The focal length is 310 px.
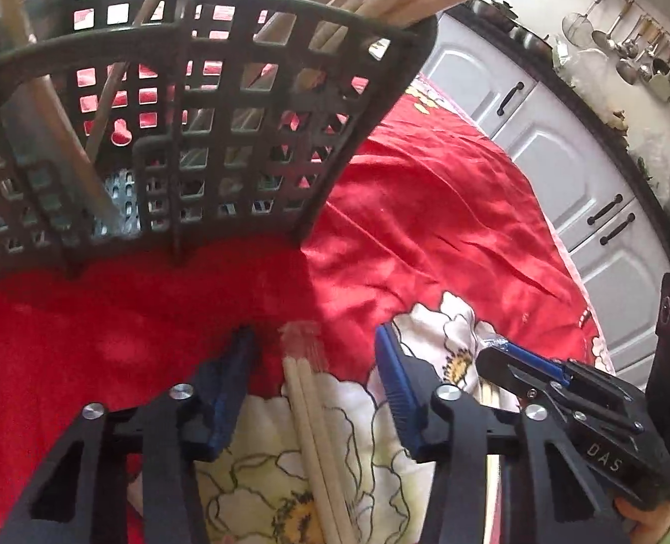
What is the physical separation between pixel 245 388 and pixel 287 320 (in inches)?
1.42

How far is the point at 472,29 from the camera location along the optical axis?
63.0cm

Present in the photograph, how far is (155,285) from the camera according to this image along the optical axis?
10.5 cm

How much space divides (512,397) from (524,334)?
0.050 meters

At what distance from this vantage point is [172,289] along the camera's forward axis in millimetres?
108

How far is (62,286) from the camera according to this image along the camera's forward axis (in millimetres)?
85

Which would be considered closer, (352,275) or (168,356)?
(168,356)

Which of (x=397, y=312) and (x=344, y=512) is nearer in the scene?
(x=344, y=512)

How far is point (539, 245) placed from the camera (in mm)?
254

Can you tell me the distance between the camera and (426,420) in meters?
0.073

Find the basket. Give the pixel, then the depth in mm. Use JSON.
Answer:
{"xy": [191, 109], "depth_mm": 64}

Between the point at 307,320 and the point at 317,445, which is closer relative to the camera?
the point at 317,445

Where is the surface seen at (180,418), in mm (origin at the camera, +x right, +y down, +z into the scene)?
(-39, 38, 66)

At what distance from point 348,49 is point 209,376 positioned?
99 mm

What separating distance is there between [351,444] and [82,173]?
0.134 meters

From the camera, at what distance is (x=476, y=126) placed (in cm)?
35.6

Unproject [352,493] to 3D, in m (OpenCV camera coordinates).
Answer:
(0.009, 0.087, 0.098)

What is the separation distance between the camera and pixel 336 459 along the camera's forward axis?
4.04 inches
